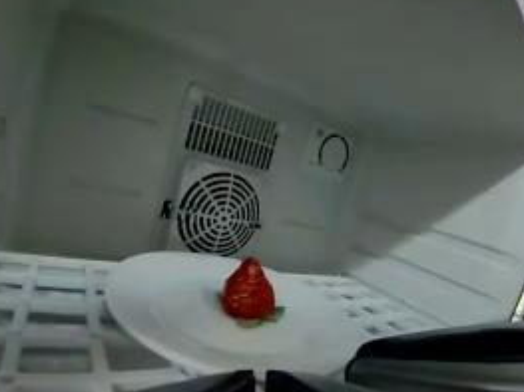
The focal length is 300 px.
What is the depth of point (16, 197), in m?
0.18
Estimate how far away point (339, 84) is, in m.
0.23
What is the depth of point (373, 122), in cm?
29.0
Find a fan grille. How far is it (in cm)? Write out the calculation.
Position in the image: (218, 211)
Opposite edges: (176, 212), (260, 212)
Size in pixels = 260 − 176 = 84 px
Physical size ≈ 7.9 cm
Depth = focal length × physical size ÷ size in pixels = 300 × 7.9 ÷ 84 = 28.2 cm
